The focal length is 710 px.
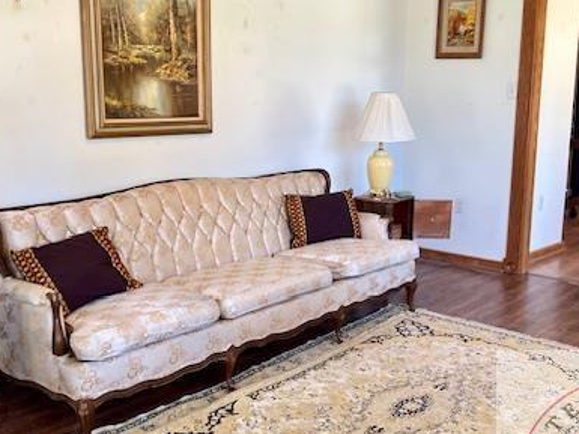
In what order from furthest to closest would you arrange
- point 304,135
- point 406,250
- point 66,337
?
point 304,135 > point 406,250 > point 66,337

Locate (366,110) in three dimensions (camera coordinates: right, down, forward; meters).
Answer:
(0.54, -0.75, 4.98)

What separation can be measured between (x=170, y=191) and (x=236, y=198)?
1.47 ft

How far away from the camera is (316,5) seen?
199 inches

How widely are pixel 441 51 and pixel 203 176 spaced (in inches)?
96.2

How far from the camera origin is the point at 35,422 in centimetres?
300

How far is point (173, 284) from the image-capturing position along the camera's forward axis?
3492mm

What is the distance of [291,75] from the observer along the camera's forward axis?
16.2 ft

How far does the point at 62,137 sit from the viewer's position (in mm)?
3656

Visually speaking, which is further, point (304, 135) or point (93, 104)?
point (304, 135)

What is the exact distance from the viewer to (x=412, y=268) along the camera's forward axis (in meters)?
4.44

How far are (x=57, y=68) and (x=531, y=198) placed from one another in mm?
3645

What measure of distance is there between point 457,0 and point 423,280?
7.25 ft

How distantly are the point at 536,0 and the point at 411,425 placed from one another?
3546 mm

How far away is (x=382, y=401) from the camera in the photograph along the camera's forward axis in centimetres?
317

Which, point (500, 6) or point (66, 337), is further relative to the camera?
point (500, 6)

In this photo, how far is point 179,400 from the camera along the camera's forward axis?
3.19 m

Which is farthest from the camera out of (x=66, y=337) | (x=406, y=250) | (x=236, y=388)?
(x=406, y=250)

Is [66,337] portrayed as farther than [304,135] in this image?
No

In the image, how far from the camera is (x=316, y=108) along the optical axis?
5200 millimetres

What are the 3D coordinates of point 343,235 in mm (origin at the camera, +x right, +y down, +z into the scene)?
(344, 116, 4478)

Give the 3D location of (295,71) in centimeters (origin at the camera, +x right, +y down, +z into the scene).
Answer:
(4, -102, 497)

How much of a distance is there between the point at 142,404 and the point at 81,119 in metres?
1.53
